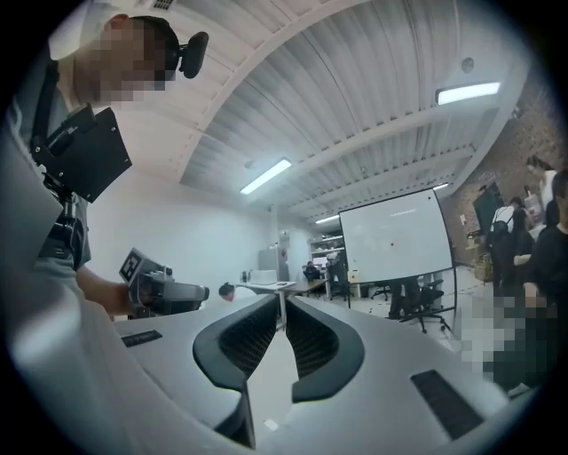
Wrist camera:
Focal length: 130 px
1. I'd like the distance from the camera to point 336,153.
around 205 centimetres
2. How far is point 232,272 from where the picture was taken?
around 288 centimetres
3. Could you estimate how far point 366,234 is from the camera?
around 146 centimetres
